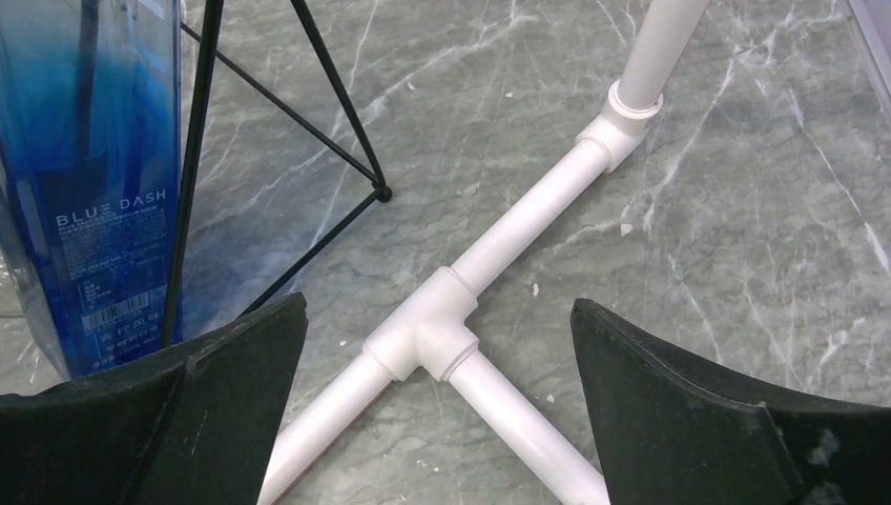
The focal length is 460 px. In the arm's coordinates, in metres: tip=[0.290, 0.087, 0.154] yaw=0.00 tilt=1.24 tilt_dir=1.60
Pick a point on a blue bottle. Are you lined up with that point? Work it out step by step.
Blue bottle: at (87, 49)
Going straight down, the gripper lands at: (464, 356)
Offset right in the image ≈ -0.124 m
Offset up in the image ≈ 0.090 m
Image right, in the arm's axes = (cos(yaw), sin(yaw)) = (cos(0.00), sin(0.00)) = (1.000, 0.000)
Image up, in the arm's axes = (-sin(yaw), cos(yaw)) = (0.000, 1.000)
Move = offset right · image right + offset up · image up = -0.124 · (1.000, 0.000) + 0.090 · (0.000, 1.000) = (-0.124, 0.090) m
Goal = tip + move = (0.290, 0.087) + (-0.124, 0.090) = (0.166, 0.177) m
Distance to move = √((-0.124)² + 0.090²) = 0.153 m
Lined up (within 0.02 m)? 0.153 ≥ 0.02, so no
